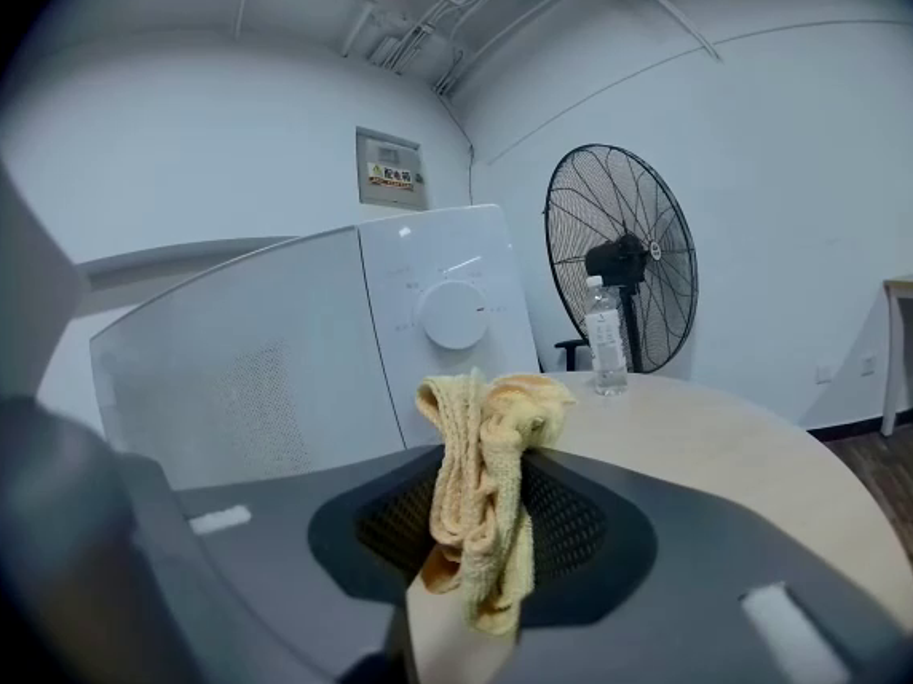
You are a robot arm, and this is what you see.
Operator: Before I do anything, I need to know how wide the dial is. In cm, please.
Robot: 3.8
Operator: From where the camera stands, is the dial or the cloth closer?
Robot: cloth
